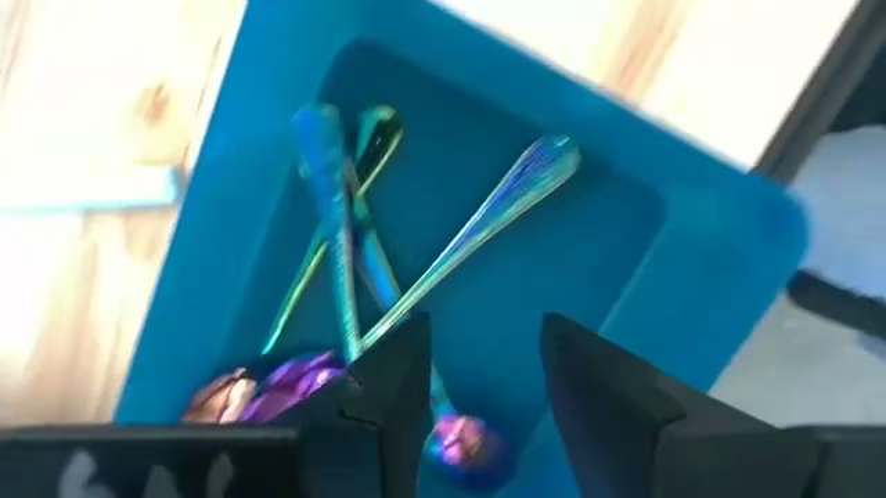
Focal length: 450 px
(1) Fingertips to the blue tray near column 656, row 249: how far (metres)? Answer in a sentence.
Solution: The distance separating the blue tray near column 656, row 249 from the fingertips is 0.134 meters.
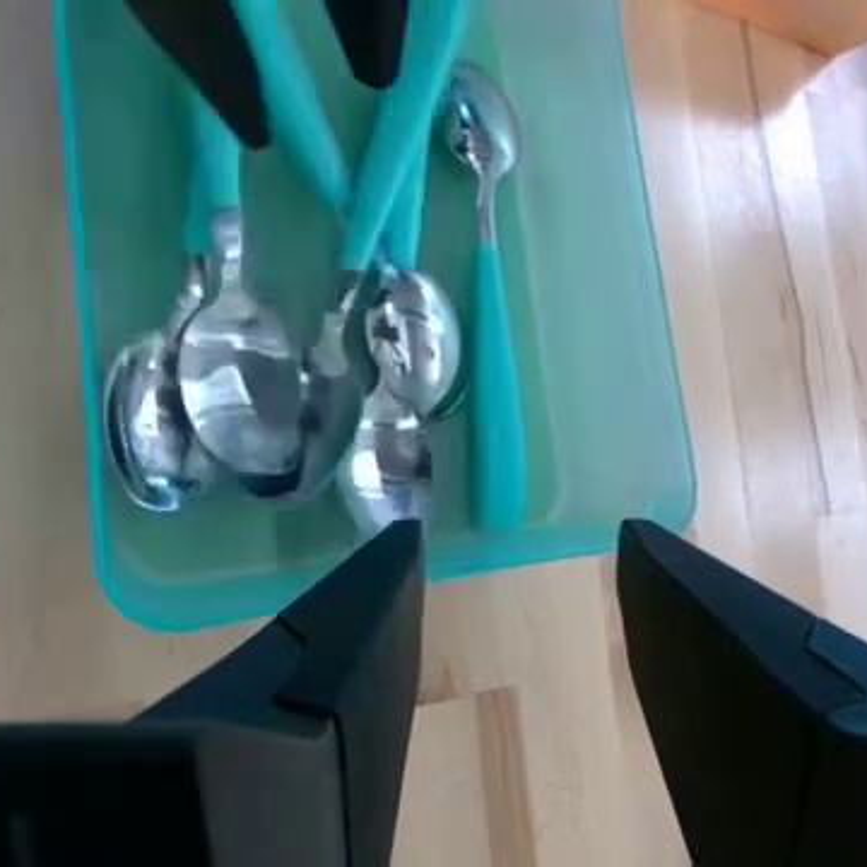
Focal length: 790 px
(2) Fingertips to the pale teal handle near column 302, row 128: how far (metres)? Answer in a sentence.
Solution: The distance separating the pale teal handle near column 302, row 128 from the fingertips is 0.207 meters.
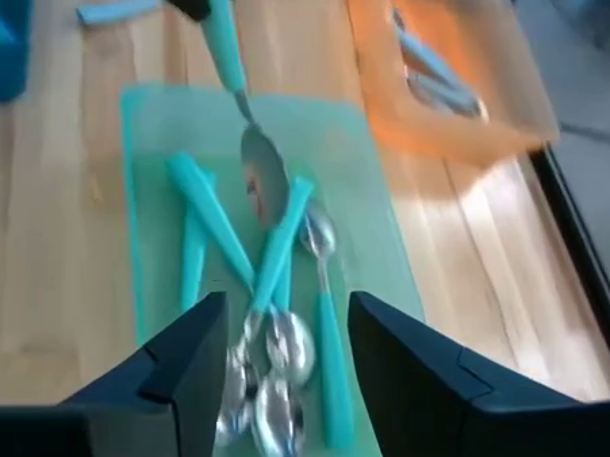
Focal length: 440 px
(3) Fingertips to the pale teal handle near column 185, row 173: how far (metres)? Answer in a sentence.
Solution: The distance separating the pale teal handle near column 185, row 173 from the fingertips is 0.227 meters.
